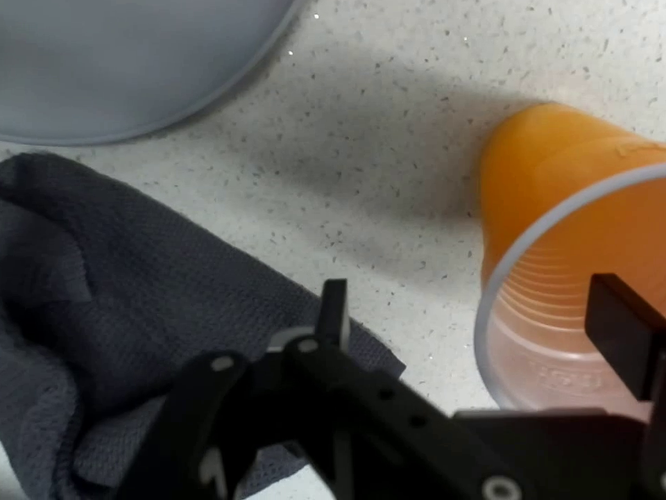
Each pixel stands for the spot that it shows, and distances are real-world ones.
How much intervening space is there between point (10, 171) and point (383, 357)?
19.2 cm

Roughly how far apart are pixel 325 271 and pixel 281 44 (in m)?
0.113

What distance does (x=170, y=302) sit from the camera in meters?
0.269

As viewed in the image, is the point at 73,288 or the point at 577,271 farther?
the point at 73,288

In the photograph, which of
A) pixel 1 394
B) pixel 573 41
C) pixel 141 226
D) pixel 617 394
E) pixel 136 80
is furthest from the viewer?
pixel 1 394

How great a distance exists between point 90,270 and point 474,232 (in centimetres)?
19.9

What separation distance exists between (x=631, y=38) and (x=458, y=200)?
0.097 metres

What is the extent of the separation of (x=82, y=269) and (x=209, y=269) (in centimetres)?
6.6

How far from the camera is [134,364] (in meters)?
0.294

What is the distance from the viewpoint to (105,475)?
0.889 ft

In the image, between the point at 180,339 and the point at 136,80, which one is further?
the point at 180,339

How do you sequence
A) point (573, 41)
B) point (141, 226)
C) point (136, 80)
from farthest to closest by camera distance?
1. point (141, 226)
2. point (136, 80)
3. point (573, 41)

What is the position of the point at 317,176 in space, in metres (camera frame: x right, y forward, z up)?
(-0.007, 0.241, 0.035)

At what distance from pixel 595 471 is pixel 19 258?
234mm

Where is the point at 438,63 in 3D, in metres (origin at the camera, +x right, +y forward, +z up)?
(0.044, 0.208, 0.078)

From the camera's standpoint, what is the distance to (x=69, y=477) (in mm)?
270

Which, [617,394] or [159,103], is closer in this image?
[617,394]

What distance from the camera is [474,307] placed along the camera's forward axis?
0.269m

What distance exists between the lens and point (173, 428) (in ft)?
0.301

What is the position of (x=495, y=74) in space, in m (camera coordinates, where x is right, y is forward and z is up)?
(0.069, 0.208, 0.074)

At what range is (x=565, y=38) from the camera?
19.8 cm

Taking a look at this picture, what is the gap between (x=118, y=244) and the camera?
26.4 centimetres

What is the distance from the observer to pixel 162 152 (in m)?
0.243
